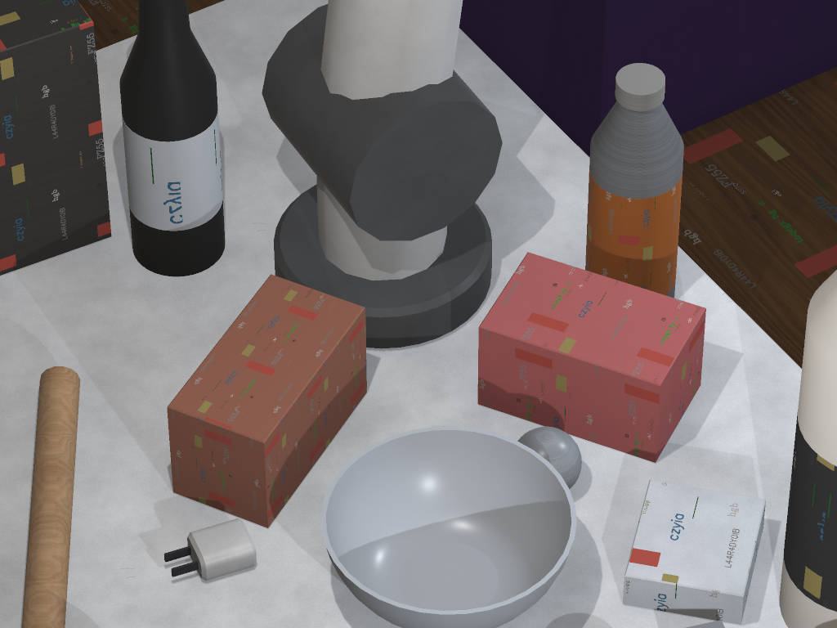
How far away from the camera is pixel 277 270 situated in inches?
90.63

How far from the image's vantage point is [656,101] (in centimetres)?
219.5

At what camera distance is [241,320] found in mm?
2196

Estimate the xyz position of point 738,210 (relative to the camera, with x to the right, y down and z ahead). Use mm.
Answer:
(309, -100, 3514)

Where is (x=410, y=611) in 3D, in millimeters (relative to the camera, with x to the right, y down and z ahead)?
(-4, 168, 2054)

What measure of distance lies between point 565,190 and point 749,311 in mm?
1048

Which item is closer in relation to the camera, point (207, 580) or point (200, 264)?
point (207, 580)

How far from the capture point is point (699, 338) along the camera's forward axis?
7.284ft

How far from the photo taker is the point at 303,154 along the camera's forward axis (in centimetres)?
223.9

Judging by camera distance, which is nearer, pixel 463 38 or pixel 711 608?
pixel 711 608

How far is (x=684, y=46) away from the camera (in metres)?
3.508

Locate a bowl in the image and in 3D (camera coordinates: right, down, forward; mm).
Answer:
[448,527], at (18, 127, 2167)

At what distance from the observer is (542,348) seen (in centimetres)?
219.0

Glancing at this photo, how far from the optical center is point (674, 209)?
7.383ft

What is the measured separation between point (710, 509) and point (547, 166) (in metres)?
0.345

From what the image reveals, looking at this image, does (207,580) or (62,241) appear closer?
(207,580)

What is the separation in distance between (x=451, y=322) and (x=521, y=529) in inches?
7.29

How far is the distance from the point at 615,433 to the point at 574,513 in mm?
118
